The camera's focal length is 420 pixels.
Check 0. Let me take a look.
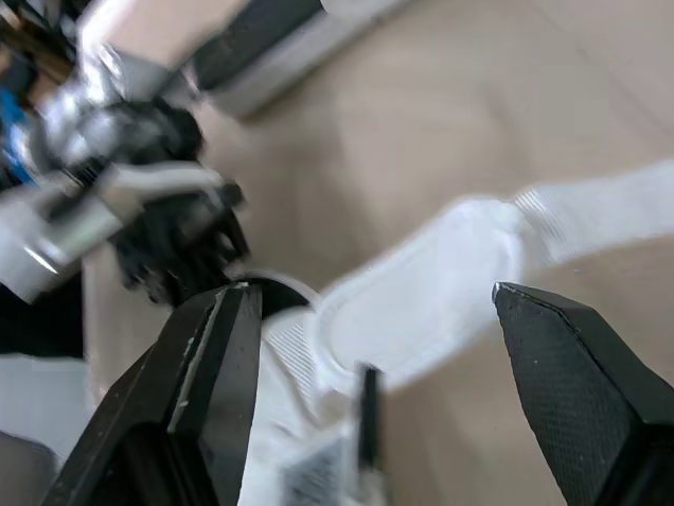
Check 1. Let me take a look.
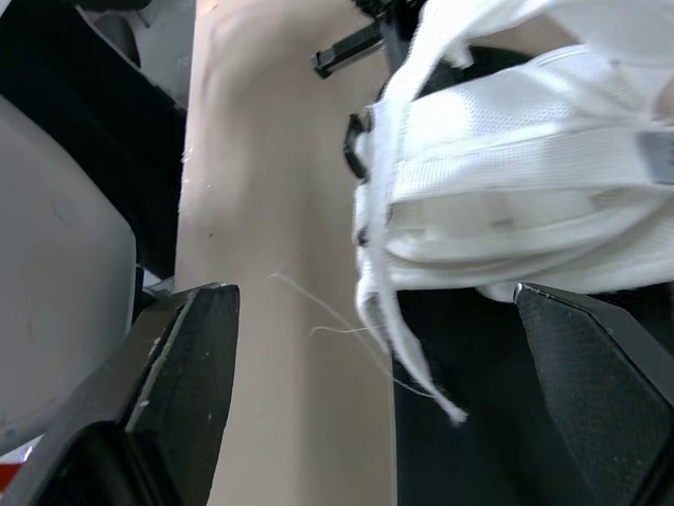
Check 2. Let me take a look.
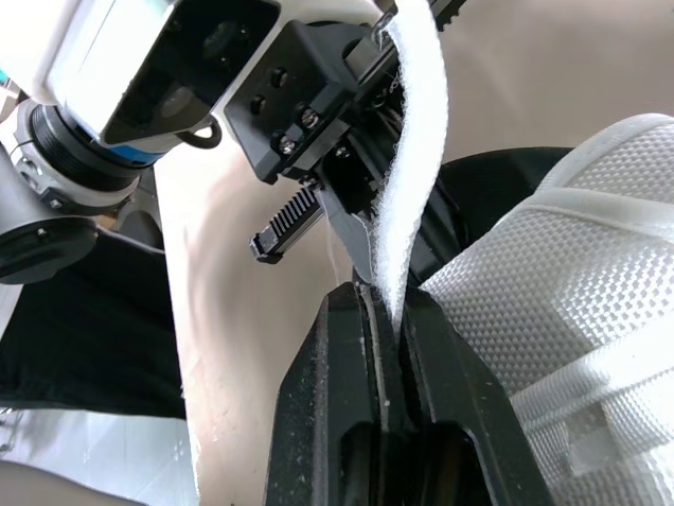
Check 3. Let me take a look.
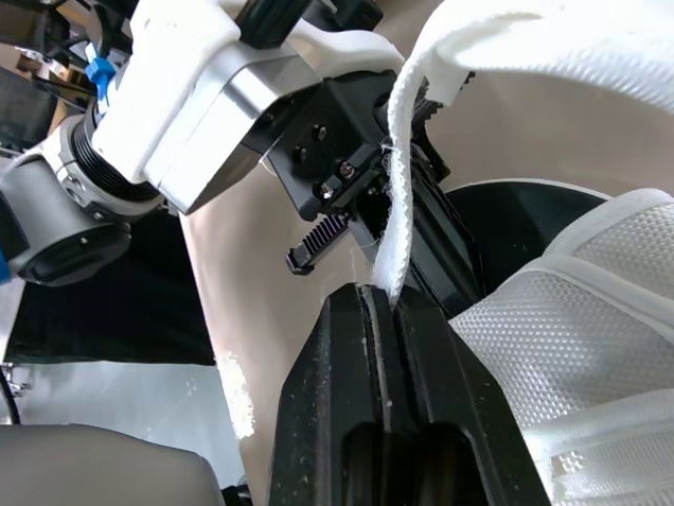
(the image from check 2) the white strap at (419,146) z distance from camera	0.08m
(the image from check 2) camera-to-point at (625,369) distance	0.07m
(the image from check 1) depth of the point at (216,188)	0.23m
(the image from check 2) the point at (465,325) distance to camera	0.08m
